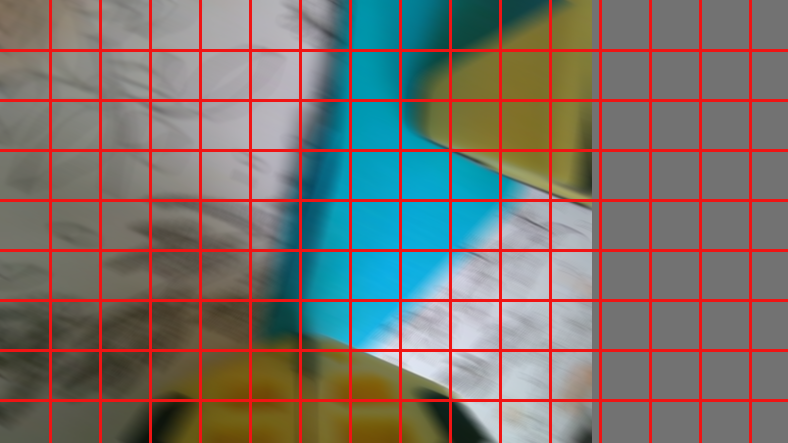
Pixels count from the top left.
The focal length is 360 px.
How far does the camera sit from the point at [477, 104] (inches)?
~3.1 inches

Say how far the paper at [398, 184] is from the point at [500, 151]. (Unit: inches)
~1.1 inches

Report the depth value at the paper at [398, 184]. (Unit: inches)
~3.9 inches

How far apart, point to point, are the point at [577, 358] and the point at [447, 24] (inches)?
~9.7 inches

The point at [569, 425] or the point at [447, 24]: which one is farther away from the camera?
the point at [569, 425]

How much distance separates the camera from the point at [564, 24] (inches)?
~2.6 inches

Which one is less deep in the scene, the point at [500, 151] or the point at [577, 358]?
the point at [500, 151]

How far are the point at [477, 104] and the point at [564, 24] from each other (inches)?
~0.8 inches

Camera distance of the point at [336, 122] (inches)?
~3.3 inches

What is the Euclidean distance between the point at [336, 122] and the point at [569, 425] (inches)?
~12.3 inches

